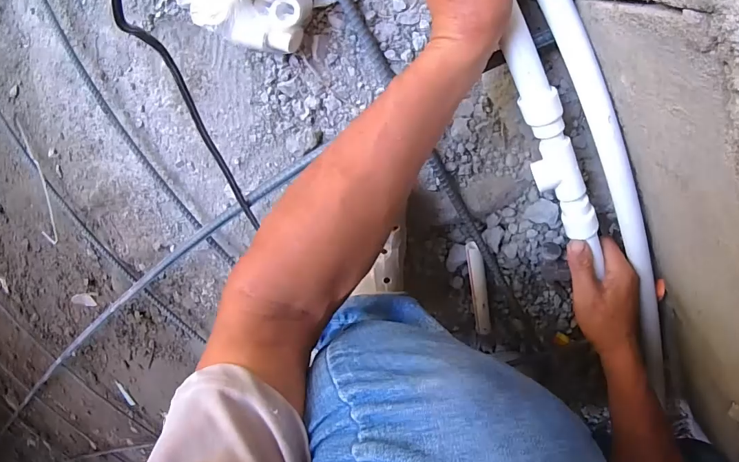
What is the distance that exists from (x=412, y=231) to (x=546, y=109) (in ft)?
0.85

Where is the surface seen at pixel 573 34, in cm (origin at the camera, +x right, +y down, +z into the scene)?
(14.7, -15.5, 27.2)

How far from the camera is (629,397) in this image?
1.104ft

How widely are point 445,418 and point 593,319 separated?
28.3 centimetres

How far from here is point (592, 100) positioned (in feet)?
0.99

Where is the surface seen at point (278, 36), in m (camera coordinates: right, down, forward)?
(-0.091, -0.171, 0.349)

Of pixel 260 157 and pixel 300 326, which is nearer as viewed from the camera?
pixel 300 326

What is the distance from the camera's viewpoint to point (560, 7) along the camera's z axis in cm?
26.2

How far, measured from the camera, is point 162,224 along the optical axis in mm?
539

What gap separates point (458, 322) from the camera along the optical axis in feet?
1.97

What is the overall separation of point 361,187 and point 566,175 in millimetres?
187

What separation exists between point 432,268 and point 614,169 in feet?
0.93

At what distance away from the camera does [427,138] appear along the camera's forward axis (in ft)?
0.92

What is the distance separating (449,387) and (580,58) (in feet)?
0.89

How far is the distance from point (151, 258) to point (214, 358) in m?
0.42

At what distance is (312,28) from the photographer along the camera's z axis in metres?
0.37

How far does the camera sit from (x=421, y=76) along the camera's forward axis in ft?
0.86

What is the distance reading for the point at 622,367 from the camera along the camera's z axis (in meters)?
0.34

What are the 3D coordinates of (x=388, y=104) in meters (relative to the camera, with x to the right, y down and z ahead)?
(0.010, -0.083, 0.272)
